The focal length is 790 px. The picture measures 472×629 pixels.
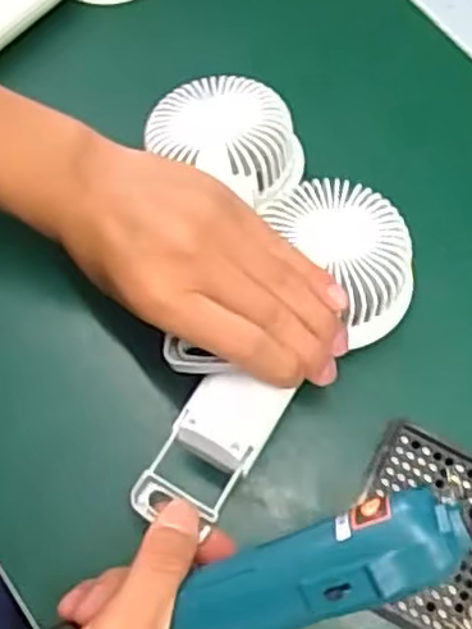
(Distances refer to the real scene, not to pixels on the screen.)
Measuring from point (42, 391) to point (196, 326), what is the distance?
203 millimetres

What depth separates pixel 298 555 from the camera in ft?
1.026

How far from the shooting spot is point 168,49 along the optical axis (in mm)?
526

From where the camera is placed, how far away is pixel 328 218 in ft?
1.306

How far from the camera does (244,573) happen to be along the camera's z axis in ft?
1.040

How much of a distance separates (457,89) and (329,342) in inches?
8.12

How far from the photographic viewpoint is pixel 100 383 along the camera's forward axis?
0.505 meters

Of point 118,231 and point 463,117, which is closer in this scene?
point 118,231

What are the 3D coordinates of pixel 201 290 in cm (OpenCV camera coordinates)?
(-1.5, -1.1, 34.3)

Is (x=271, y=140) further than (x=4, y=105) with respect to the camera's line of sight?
Yes

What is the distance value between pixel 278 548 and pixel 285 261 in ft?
0.415

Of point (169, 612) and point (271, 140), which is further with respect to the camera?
point (271, 140)

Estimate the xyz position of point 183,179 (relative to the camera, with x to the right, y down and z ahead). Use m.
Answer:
(-0.025, -0.064, 0.368)

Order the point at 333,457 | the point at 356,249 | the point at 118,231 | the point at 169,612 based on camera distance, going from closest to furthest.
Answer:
1. the point at 169,612
2. the point at 118,231
3. the point at 356,249
4. the point at 333,457

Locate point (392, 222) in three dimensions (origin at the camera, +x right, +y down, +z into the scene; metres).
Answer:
(0.079, -0.047, 0.402)

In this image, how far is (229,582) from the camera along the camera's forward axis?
0.318 metres

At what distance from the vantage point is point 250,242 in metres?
0.361

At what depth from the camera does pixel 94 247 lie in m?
0.356

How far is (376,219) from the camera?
0.401m

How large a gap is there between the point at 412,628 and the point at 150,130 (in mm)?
281

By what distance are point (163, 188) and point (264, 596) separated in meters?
0.178

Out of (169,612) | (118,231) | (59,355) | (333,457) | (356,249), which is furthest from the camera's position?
(59,355)

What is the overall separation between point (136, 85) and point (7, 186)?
0.209m
